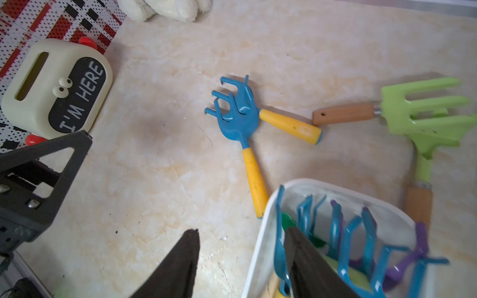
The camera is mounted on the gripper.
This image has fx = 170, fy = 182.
- Would moving the gripper 20 centimeters in its pointing direction leave it still before the storage box at column 309, row 181? Return a boolean.
- false
- what's the side-to-side gap from the fingers to the storage box at column 309, row 181
Answer in a sentence.
- The horizontal offset in the image from the tool tip to the storage box at column 309, row 181 is 8.2 centimeters right.
